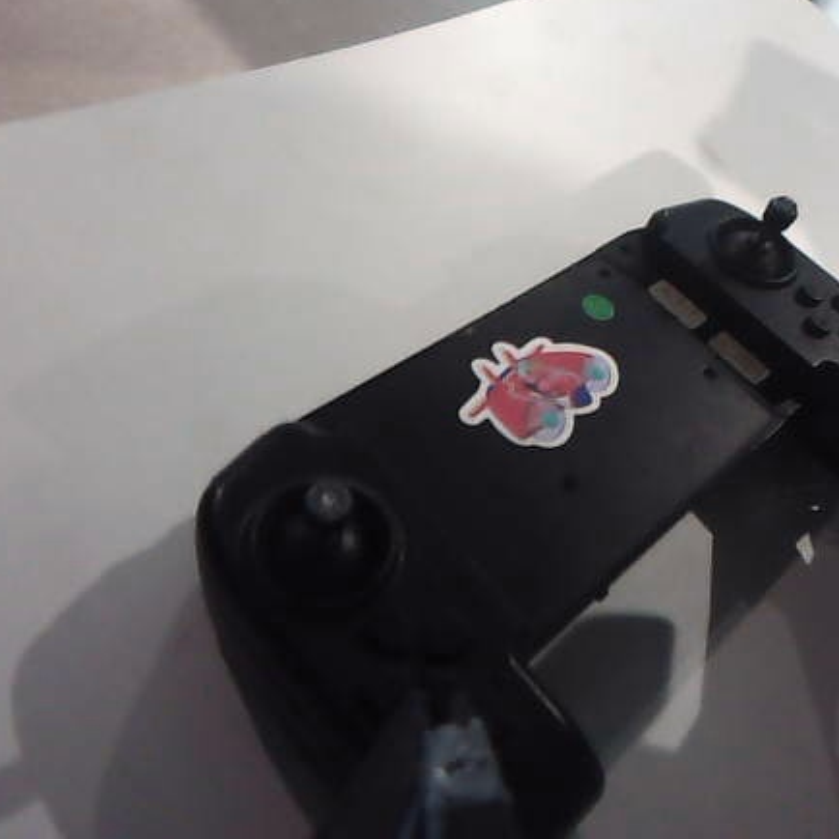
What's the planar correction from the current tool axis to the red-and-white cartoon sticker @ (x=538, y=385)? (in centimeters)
1.3 cm right, 4.0 cm down
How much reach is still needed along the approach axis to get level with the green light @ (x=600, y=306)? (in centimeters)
approx. 17.9 cm
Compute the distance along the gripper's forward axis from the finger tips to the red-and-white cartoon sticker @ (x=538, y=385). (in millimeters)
approx. 145 mm
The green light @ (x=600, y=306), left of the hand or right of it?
right
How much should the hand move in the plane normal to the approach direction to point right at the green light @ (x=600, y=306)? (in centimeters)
3.2 cm right, 3.1 cm down
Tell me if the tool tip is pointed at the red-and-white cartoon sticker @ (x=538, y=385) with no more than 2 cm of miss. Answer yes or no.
no
